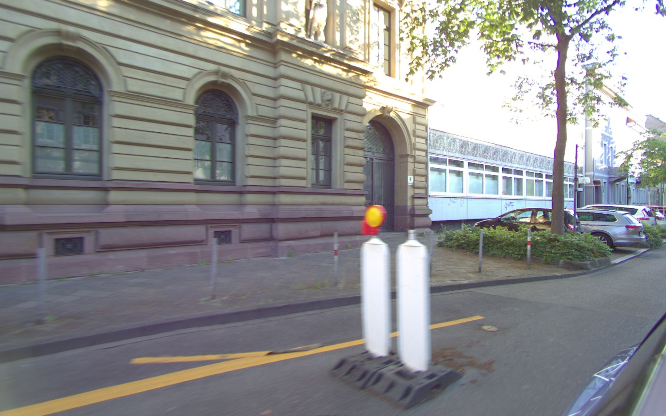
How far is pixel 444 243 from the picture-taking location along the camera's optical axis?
37.8 ft

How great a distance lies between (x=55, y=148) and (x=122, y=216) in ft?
6.37

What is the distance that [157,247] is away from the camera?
7.69 metres

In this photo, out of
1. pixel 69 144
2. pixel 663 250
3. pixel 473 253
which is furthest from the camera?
pixel 663 250

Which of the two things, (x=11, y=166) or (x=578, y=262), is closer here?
(x=11, y=166)

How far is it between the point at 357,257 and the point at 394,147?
7079mm

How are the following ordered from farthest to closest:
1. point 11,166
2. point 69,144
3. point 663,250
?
1. point 663,250
2. point 69,144
3. point 11,166

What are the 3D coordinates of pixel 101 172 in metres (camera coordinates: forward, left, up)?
(7.57, 5.00, 0.67)

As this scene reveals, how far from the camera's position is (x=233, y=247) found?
8.68m

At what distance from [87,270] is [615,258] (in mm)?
13826

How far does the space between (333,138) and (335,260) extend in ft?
13.3

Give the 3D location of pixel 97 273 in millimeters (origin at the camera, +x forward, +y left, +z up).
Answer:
(6835, 4590, -1322)

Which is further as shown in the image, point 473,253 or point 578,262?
point 473,253

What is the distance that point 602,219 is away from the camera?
12400 millimetres

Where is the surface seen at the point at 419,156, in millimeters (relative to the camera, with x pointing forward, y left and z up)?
(14776, -3902, 1960)

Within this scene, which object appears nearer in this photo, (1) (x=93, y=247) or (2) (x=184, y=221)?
(1) (x=93, y=247)

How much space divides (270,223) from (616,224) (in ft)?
39.3

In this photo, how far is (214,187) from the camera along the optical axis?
8.85 meters

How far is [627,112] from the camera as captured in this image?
129 ft

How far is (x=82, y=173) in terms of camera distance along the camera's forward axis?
7368 millimetres

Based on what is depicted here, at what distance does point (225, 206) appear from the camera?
29.8 ft

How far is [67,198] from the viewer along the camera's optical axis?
701 cm

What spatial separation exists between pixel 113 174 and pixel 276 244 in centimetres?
407
